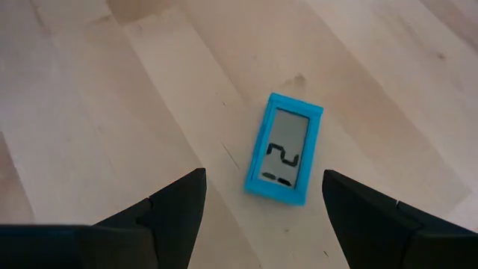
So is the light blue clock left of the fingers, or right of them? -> Right.
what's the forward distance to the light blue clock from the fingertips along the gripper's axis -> Approx. 42 millimetres.
